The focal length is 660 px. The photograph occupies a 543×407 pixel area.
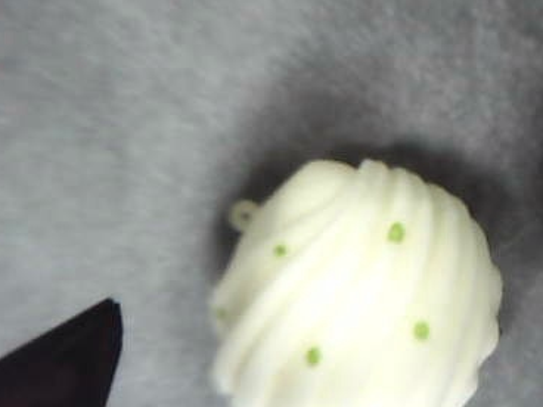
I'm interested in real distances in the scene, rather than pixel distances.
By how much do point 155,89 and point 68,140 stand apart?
0.02 meters

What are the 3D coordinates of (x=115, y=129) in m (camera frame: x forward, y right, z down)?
(0.141, -0.032, -0.016)

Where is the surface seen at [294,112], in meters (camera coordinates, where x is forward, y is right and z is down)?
(0.133, 0.005, -0.018)

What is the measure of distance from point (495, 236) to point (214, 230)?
5.8 centimetres

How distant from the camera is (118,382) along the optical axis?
0.504ft

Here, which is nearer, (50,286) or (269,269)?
(269,269)

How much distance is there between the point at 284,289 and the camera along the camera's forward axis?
0.12 metres

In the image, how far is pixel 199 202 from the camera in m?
0.14

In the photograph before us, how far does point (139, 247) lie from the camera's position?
146 mm

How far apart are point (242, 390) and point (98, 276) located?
44 mm

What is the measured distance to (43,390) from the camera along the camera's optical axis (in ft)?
0.34

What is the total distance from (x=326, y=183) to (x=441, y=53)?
0.113ft

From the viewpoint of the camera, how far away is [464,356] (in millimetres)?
117

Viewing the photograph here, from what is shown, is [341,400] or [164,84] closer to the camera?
[341,400]

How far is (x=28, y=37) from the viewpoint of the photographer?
0.462 ft

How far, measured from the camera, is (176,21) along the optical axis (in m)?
0.13

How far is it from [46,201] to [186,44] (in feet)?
0.15

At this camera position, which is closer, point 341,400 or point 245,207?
point 341,400

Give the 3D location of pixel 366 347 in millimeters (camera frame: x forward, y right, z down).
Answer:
(115, 16, 25)

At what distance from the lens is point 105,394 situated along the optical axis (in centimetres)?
12.2
